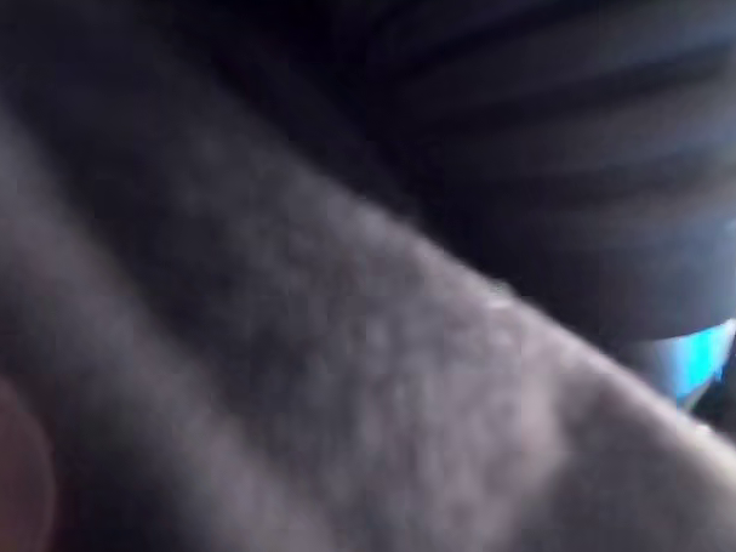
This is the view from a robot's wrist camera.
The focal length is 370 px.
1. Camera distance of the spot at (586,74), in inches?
2.5 inches
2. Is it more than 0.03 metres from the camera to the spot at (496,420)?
yes
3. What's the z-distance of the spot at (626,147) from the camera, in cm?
6.7 centimetres
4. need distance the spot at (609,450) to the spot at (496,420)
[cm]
1.7 centimetres
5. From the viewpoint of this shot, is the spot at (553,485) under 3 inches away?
yes
